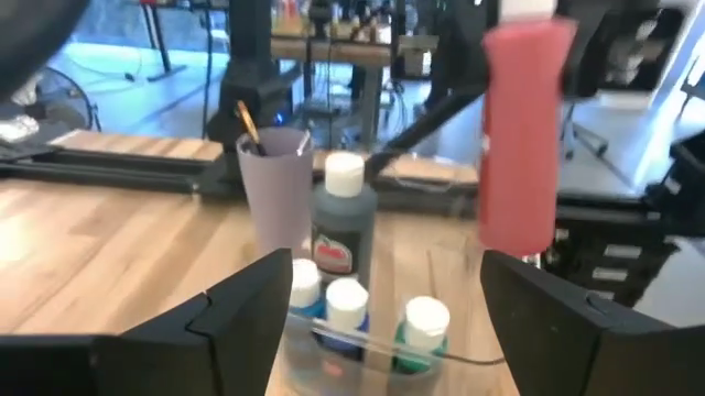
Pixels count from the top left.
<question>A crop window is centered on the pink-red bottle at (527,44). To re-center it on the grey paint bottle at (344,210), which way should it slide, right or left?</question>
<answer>Left.</answer>
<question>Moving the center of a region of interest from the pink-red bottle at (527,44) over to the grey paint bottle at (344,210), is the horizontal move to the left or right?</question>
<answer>Left.</answer>
